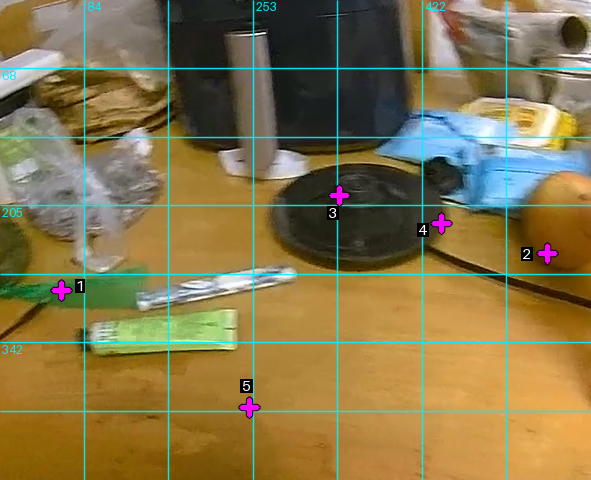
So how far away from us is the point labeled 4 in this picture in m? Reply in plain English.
About 0.490m from the camera.
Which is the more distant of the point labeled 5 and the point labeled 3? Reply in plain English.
The farther one is the point labeled 3.
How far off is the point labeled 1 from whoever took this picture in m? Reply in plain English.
About 0.471m from the camera.
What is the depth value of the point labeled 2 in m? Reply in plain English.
Approximately 0.441m.
